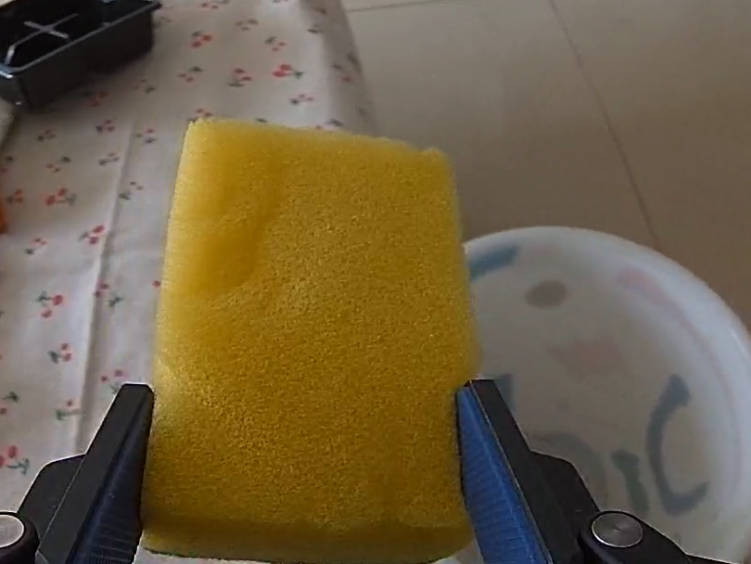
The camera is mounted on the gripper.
<question>Is the yellow sponge at (309, 357)'s width under 3 centimeters? Yes or no?</question>
<answer>no</answer>
<question>Point to the white bin.</question>
<answer>(633, 376)</answer>
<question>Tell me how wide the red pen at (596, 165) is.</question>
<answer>I don't see a red pen.</answer>
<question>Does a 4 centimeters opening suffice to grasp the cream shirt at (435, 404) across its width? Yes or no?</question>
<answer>I can't see the cream shirt here.</answer>
